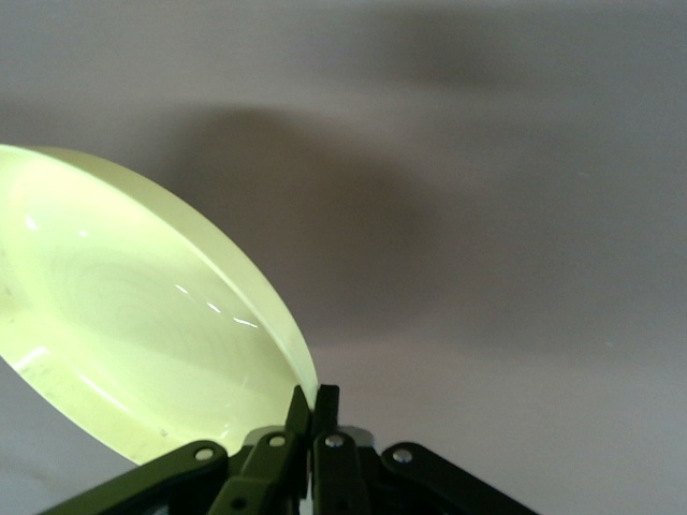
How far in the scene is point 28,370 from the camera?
18.9 centimetres

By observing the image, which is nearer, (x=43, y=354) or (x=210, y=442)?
(x=210, y=442)

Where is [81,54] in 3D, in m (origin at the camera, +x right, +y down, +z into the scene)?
(-0.165, -0.128, 0.256)

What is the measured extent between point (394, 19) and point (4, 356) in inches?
9.79

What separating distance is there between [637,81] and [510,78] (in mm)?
63

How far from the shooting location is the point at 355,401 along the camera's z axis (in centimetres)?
36.9

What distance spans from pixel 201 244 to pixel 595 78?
0.216 meters

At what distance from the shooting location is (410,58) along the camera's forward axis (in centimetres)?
22.5

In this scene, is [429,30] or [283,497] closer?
[283,497]

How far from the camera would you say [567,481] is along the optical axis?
0.372 m

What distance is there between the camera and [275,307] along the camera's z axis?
0.134 metres

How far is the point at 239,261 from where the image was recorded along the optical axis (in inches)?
5.07

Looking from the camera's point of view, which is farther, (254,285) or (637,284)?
(637,284)

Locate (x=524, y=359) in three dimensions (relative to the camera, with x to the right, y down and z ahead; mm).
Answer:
(136, 77, 315)

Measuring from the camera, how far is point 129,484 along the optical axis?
0.098 meters

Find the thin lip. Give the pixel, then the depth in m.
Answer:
(311, 403), 0.143 m

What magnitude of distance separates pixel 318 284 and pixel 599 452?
278 mm

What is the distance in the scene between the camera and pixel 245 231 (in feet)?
0.984
